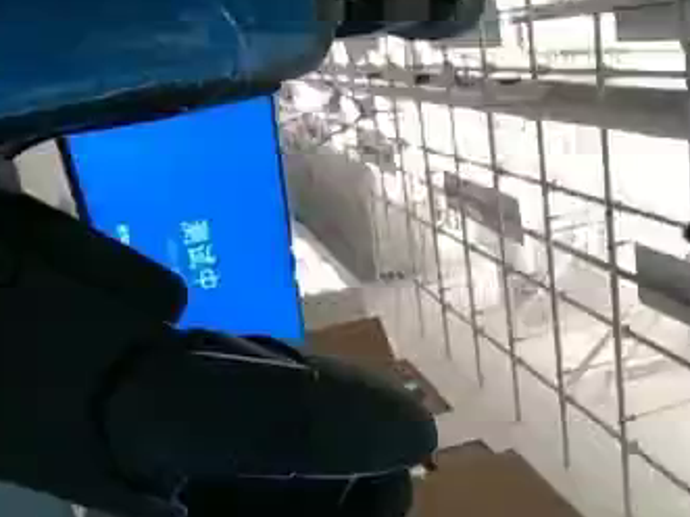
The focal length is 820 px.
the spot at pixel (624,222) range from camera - 3.73 metres
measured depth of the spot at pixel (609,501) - 3.76 metres
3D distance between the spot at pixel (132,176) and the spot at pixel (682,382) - 2.91 metres
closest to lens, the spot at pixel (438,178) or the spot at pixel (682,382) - The spot at pixel (682,382)
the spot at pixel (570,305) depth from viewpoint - 4.21 metres
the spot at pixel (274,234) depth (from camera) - 1.49 metres
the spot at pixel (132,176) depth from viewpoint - 1.38 metres
